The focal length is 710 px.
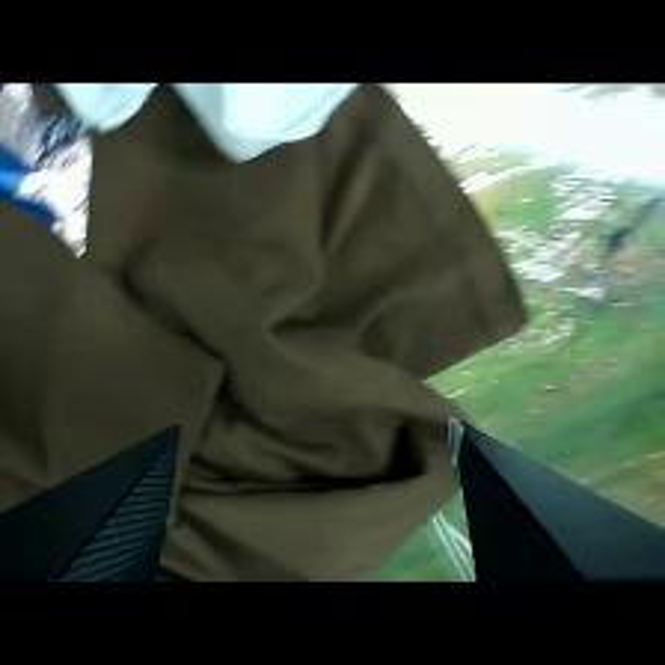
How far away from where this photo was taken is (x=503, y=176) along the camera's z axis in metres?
0.369

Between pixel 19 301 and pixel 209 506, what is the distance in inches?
5.31

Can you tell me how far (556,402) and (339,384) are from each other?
0.136 meters

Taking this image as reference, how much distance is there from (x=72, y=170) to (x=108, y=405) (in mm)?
112

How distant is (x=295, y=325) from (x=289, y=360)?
0.019 meters

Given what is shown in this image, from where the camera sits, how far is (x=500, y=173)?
14.52 inches

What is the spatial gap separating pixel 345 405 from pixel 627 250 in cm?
17.4

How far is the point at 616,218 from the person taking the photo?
375 mm

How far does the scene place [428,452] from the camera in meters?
0.363

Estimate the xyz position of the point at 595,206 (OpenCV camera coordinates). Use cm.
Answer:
(14.9, -7.2, 37.3)

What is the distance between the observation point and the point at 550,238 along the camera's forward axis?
377mm

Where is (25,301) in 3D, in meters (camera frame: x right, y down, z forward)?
(-0.136, -0.020, 0.338)

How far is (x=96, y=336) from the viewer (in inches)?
13.33

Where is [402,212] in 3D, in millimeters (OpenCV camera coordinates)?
(45, -66, 355)

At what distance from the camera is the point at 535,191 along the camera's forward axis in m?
0.371

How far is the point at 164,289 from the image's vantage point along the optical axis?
33.1 centimetres

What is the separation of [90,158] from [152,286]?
64 millimetres

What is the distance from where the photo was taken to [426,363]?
14.95 inches
